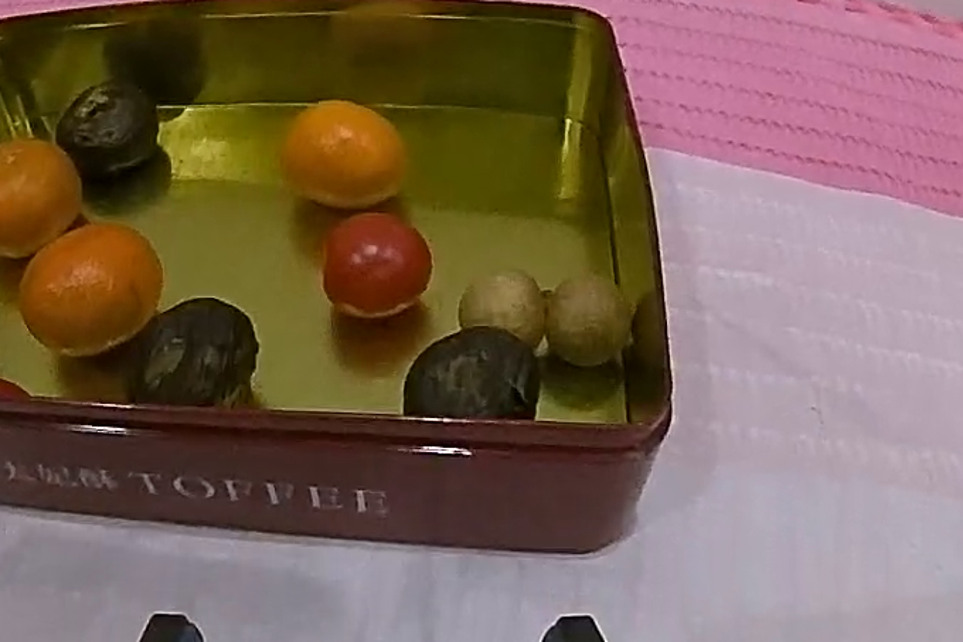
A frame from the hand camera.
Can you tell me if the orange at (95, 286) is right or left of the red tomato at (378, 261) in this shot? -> left
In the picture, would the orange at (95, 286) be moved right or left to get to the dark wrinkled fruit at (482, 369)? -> right
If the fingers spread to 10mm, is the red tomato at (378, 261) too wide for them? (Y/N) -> Y
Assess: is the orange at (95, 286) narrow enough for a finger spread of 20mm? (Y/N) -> N
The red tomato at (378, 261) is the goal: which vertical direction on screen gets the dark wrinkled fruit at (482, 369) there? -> up
